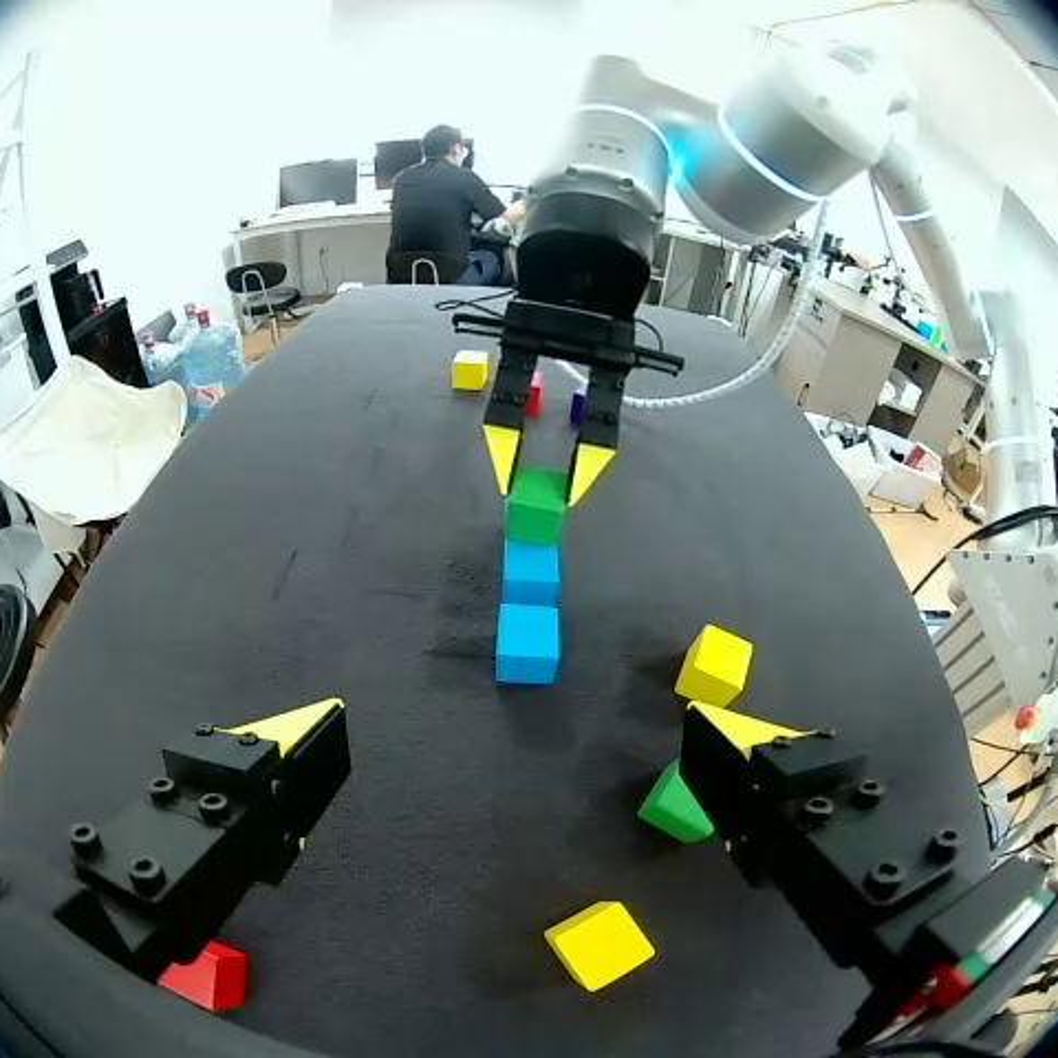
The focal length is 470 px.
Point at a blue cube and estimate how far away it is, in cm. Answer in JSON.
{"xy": [527, 629], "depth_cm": 22.6}
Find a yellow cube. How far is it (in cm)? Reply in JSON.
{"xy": [719, 660], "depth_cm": 21.8}
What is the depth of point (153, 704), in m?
0.196
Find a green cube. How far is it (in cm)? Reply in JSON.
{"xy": [538, 490], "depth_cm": 25.1}
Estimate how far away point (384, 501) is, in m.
0.325
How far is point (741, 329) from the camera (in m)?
2.210
